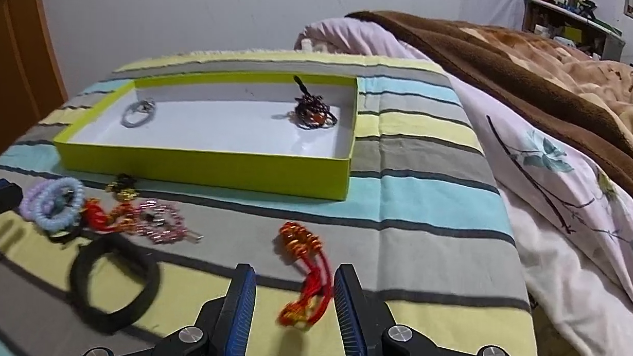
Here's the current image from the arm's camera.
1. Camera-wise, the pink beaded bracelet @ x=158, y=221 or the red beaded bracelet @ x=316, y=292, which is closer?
red beaded bracelet
